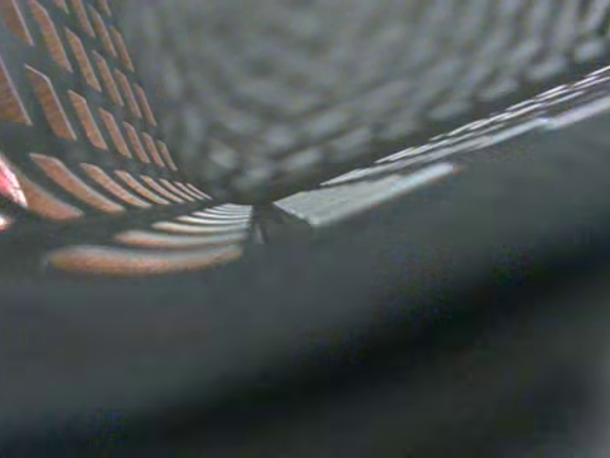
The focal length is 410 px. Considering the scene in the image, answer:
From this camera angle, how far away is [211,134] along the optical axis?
0.899 feet

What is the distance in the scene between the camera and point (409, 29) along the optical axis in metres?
0.281

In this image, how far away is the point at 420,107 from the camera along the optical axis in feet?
0.920

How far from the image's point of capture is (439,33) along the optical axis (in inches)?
11.13

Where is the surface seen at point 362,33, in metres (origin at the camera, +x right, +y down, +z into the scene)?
(0.039, -0.131, 0.279)

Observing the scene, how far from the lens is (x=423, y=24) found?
0.282 metres

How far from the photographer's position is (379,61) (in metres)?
0.279

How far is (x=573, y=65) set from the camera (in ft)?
0.942

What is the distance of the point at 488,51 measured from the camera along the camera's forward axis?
0.284 meters

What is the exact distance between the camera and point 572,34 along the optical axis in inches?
11.33

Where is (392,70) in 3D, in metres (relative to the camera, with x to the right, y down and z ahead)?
(0.058, -0.107, 0.280)
